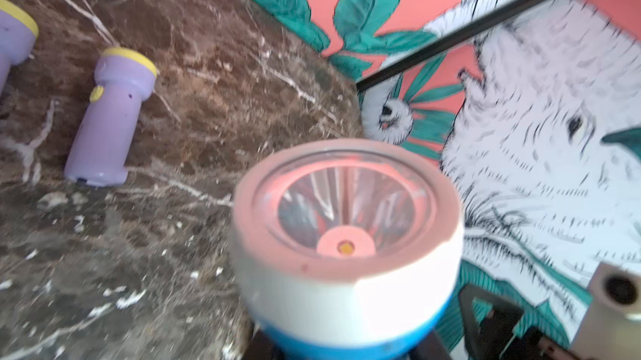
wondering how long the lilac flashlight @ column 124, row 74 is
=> It comes to about 12.4 centimeters.
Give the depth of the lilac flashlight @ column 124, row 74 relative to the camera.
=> The camera is 24.0 centimeters from the lilac flashlight @ column 124, row 74.
